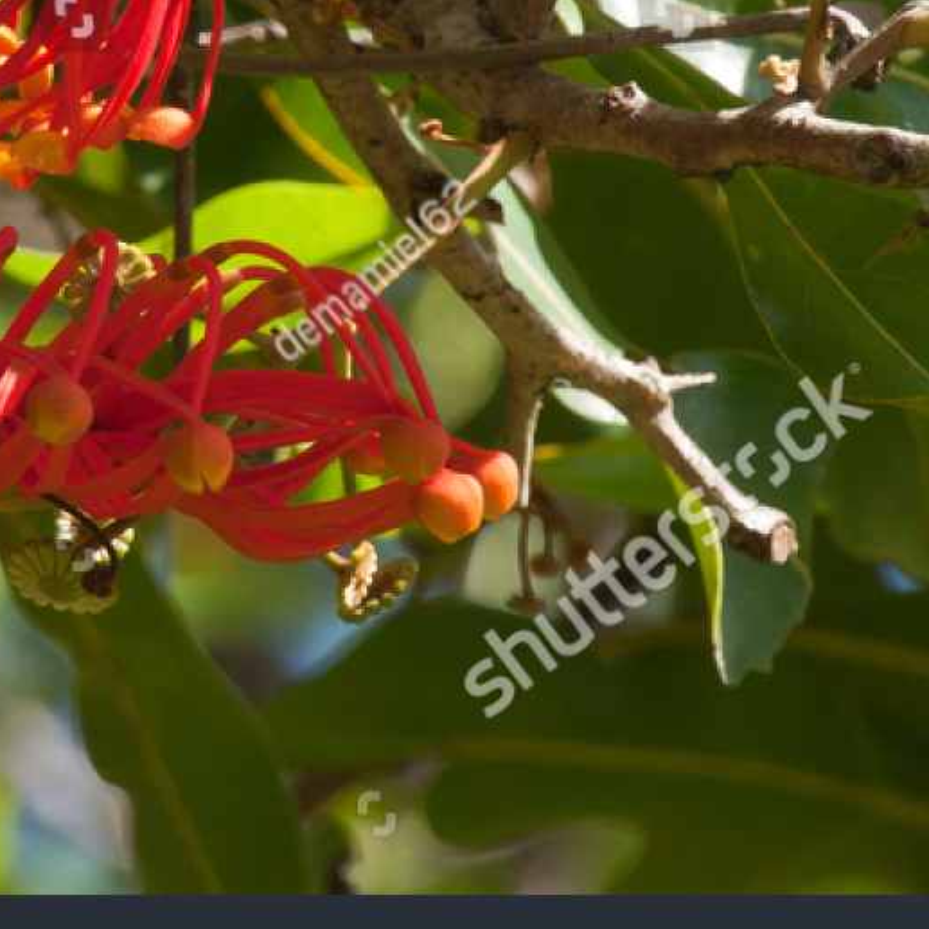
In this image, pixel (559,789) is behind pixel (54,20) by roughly 13.2 inches.
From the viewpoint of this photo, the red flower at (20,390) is 17.7 inches away.
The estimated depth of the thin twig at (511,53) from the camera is 17.9 inches.
